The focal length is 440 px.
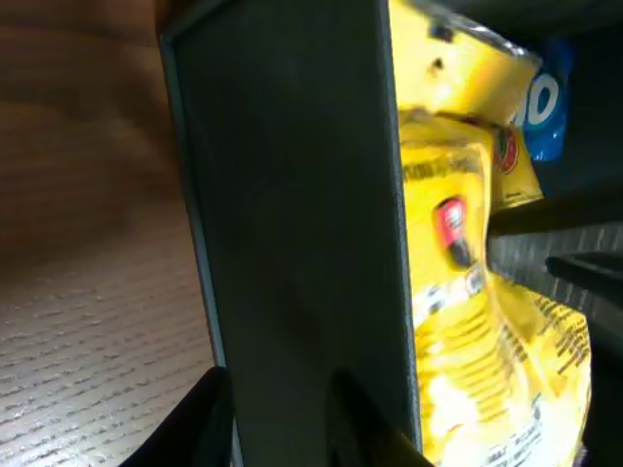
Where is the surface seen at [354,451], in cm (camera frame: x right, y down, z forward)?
(0.6, 3.2, 6.4)

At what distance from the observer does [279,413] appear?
4.96 inches

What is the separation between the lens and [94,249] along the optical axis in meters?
0.12

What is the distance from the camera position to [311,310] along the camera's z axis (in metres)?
0.10

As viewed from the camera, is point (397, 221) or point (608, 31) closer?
point (397, 221)

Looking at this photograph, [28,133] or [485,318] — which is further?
[485,318]

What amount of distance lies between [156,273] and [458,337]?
3.55 inches

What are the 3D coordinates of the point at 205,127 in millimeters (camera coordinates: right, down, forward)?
(-30, -30, 122)

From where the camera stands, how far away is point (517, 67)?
163 millimetres

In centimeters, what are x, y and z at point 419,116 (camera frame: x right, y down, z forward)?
(3.1, -3.4, 13.1)

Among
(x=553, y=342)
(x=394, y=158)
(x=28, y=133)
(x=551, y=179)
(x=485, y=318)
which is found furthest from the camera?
(x=551, y=179)

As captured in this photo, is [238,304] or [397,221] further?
[238,304]

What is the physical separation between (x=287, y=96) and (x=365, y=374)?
0.06 m

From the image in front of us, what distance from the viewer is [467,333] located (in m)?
0.12

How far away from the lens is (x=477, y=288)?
0.409 feet

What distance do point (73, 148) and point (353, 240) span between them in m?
0.08

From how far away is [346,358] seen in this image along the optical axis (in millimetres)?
96

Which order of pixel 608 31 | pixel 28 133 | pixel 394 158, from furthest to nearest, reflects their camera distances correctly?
pixel 608 31, pixel 28 133, pixel 394 158

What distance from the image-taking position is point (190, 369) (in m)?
0.14

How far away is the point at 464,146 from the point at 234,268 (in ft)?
0.24

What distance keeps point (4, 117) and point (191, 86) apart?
0.161 feet

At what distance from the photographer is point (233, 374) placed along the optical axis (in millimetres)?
144

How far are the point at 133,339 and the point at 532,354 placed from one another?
12.4 centimetres
